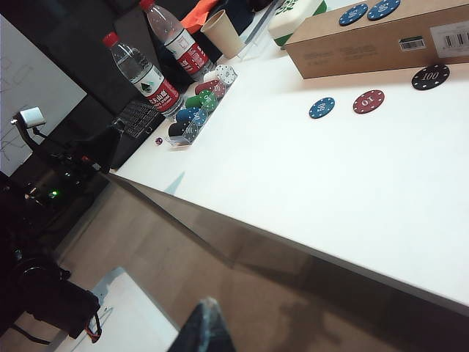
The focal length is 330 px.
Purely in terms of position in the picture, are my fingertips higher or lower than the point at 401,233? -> Lower.
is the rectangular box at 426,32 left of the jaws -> no
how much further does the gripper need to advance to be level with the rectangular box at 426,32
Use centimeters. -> About 32.8 cm.
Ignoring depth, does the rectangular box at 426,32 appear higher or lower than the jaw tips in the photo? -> Higher.
